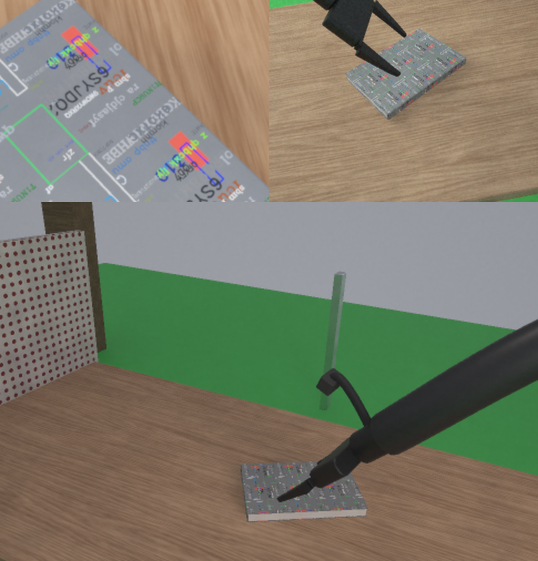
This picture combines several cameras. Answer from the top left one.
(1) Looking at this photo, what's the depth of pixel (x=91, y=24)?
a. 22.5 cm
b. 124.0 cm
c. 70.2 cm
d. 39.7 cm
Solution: a
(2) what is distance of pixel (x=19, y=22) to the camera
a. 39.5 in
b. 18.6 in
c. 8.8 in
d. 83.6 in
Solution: c
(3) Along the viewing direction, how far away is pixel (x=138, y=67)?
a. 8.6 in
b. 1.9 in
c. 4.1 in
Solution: a
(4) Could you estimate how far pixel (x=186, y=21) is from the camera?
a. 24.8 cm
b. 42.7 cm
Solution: a
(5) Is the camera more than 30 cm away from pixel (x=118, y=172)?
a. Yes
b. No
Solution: b
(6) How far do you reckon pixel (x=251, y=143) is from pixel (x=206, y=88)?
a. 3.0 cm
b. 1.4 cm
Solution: a
